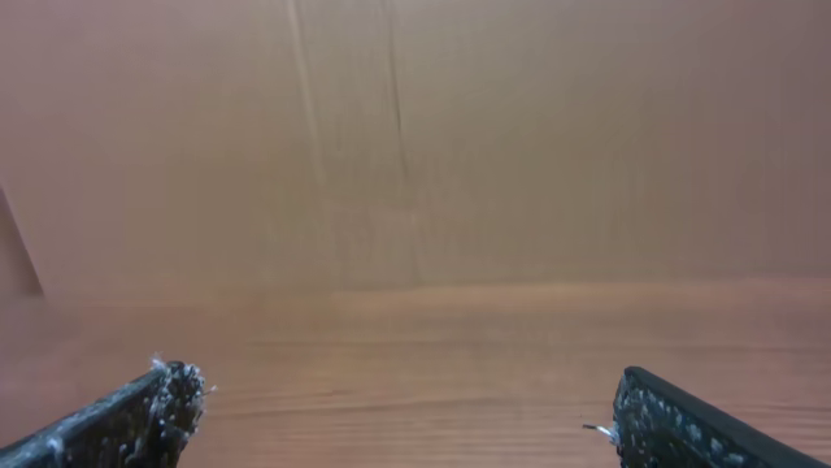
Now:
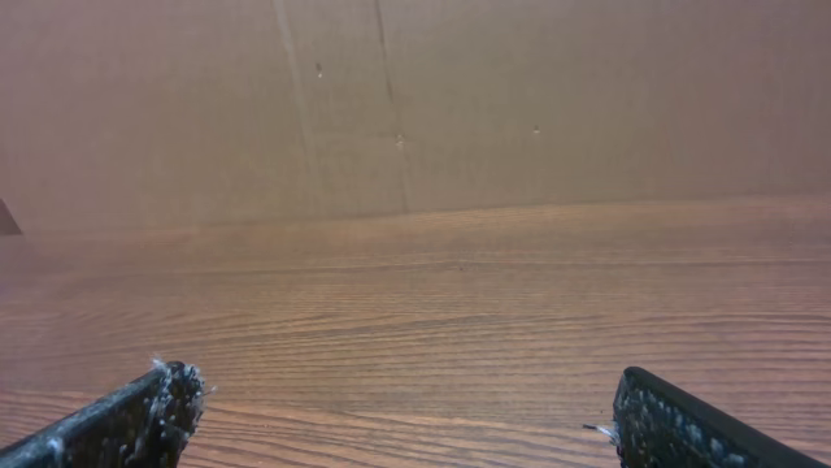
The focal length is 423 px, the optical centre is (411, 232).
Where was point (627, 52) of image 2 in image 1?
[627, 143]
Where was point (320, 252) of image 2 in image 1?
[333, 325]
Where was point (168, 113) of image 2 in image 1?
[196, 187]
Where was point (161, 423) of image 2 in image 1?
on the gripper
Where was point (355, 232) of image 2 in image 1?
[368, 304]
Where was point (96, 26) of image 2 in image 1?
[140, 110]
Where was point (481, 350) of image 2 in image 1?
[494, 435]
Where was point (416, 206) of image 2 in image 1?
[427, 280]
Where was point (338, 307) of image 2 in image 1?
[351, 384]
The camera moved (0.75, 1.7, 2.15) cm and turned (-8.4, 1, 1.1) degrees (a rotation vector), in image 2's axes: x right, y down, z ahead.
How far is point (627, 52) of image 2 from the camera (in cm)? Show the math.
Same point in image 1: (627, 143)
Lens distortion: small
With the camera's turn undone = (627, 143) rotated by (8.4, -1, -1.1) degrees = (625, 73)
Shift in y = 73 - 52 = 21 px
Pixels from centre = 73 - 232 = -159 px
Depth = (focal length × move down - pixels from centre × move ahead) / shift = (423 × 1.7 - (-159) × 2.15) / 21 = (719.1 - (-341.85)) / 21 = 1060.95 / 21 = 50.5 cm
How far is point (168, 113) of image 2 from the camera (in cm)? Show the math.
Same point in image 1: (196, 187)
Lens distortion: small
With the camera's turn undone = (196, 187) rotated by (8.4, -1, -1.1) degrees = (179, 127)
Shift in y = 127 - 113 = 14 px
Pixels from centre = 127 - 232 = -105 px
Depth = (focal length × move down - pixels from centre × move ahead) / shift = (423 × 1.7 - (-105) × 2.15) / 14 = (719.1 - (-225.75)) / 14 = 944.85 / 14 = 67.5 cm
